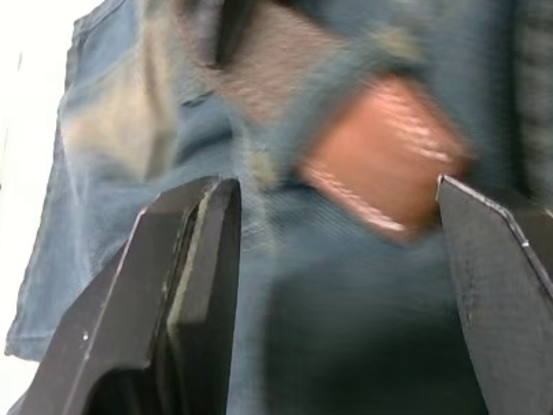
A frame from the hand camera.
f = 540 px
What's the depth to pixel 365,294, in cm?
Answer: 10.4 cm.
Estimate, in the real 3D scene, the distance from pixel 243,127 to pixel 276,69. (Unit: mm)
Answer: 19 mm.
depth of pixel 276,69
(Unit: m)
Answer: 0.134 m.
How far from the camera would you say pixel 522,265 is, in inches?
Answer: 2.6 in.
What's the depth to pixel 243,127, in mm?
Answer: 144 mm.
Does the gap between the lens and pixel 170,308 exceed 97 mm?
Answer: No.
